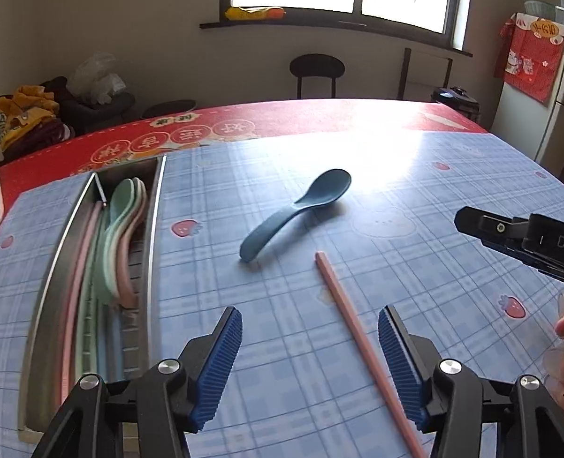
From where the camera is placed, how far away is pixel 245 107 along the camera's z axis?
1.807ft

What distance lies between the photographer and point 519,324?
0.167m

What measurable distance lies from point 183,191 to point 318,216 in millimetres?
154

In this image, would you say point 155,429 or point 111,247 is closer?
point 155,429

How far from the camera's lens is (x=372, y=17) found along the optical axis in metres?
1.180

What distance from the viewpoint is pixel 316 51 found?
115.3 centimetres

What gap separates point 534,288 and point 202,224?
1.076ft

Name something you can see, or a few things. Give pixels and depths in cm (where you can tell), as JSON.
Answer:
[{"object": "table", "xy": [452, 187], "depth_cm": 32.4}, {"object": "steel tray", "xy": [48, 295]}]

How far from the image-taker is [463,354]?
0.157 m

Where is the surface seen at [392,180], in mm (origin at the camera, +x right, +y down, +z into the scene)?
(134, -60, 331)

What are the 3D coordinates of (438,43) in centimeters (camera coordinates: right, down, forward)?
(86.8, -109.2, 123.6)

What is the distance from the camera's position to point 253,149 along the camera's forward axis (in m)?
0.390

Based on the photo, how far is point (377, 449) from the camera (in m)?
0.118

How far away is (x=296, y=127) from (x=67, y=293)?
1.332 ft

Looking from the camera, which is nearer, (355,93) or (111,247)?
(111,247)

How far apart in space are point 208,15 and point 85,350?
1.259 meters

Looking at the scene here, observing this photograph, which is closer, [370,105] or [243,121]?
[243,121]

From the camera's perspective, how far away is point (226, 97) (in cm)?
118.7
